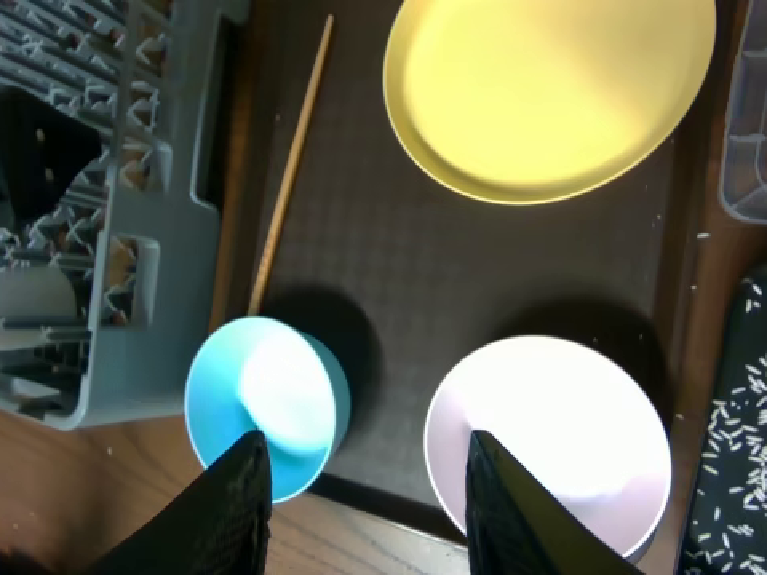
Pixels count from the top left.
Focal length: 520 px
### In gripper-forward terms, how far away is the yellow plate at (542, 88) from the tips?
26.7 cm.

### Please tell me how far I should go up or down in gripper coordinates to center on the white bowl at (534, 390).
Down 10.6 cm.

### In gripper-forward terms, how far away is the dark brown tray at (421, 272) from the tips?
24.4 cm.

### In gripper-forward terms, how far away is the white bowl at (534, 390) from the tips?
17.2 cm.

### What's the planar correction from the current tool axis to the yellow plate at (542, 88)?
Right 10.9 cm and up 5.0 cm.

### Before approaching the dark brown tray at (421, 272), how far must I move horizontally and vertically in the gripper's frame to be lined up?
Right 3.8 cm and down 6.3 cm.

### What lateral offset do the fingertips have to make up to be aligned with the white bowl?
Right 9.7 cm.

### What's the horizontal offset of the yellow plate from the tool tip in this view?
Right 10.9 cm.

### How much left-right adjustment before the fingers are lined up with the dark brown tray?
Right 3.8 cm.

